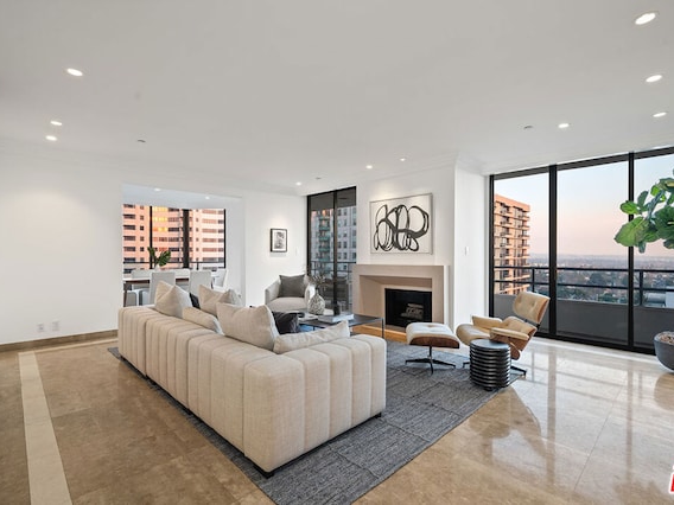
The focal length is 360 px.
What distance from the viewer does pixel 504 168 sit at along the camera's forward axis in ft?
18.5

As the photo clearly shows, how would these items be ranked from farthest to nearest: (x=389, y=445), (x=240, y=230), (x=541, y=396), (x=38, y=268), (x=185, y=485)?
1. (x=240, y=230)
2. (x=38, y=268)
3. (x=541, y=396)
4. (x=389, y=445)
5. (x=185, y=485)

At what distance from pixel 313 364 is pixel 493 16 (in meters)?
2.41

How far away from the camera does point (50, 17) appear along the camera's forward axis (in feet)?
7.39

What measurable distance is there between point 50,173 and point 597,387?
7126 millimetres

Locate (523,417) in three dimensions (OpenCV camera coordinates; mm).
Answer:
(1490, 1317, 2824)

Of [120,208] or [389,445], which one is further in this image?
[120,208]

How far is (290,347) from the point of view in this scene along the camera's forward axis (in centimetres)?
244

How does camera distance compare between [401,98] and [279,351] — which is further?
[401,98]

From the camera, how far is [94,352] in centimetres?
471

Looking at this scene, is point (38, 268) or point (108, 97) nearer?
point (108, 97)

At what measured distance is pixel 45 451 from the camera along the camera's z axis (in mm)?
2424

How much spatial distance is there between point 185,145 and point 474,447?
474cm

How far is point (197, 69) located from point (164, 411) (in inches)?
109

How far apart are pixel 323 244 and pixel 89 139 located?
4.60m

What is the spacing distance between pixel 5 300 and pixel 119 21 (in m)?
4.37

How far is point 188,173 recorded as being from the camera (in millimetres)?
6330

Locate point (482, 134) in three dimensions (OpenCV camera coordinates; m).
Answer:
(1.80, -1.46, 4.39)

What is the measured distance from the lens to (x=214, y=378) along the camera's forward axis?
8.06 feet

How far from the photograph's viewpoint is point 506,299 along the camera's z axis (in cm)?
588

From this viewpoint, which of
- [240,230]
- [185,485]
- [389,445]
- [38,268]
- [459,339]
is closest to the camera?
[185,485]

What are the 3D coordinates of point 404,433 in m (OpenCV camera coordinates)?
(0.49, 1.30, 2.58)

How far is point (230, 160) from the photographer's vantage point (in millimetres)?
5719
